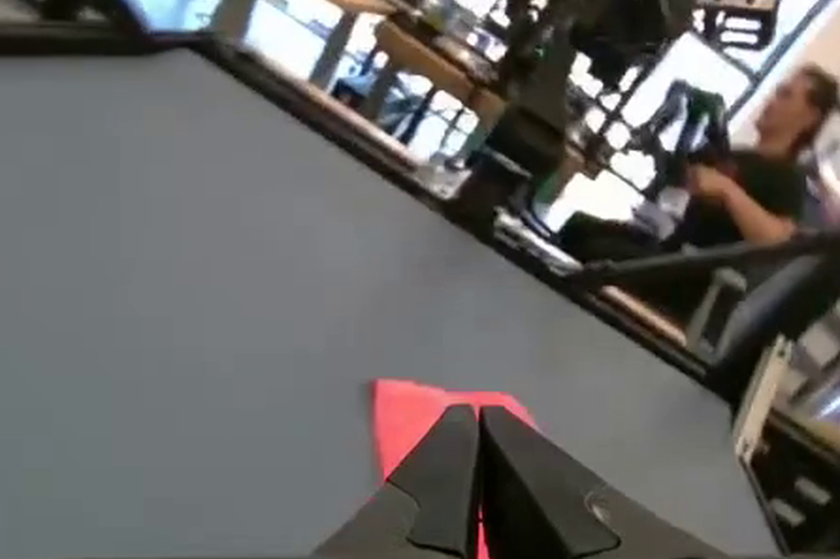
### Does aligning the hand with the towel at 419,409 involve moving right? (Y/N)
N

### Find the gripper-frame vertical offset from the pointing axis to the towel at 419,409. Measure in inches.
5 inches down

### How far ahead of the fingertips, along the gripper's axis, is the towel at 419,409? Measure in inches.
about 11 inches

